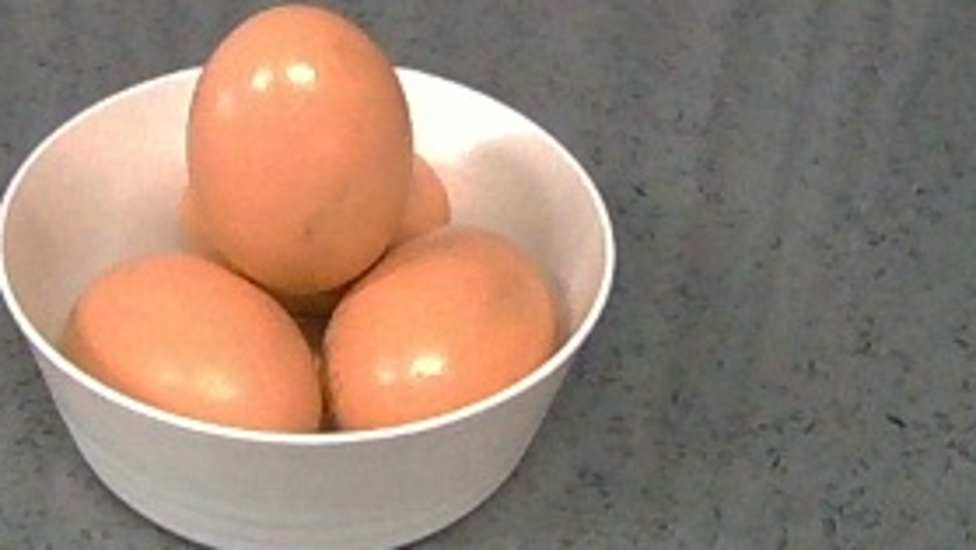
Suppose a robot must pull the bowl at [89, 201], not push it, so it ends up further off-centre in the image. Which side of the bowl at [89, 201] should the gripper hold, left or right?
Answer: Left
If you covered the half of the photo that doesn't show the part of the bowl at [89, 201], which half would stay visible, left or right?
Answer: Left
